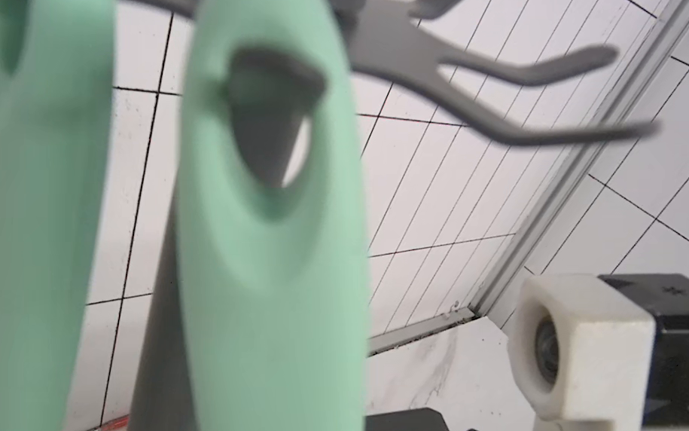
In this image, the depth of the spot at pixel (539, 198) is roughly 80.9 centimetres.
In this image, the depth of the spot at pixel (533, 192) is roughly 78.6 centimetres.
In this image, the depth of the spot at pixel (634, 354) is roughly 12.3 centimetres.
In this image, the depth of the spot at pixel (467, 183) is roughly 63.8 centimetres.
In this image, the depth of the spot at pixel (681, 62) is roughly 72.3 centimetres.
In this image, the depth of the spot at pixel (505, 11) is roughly 50.4 centimetres.
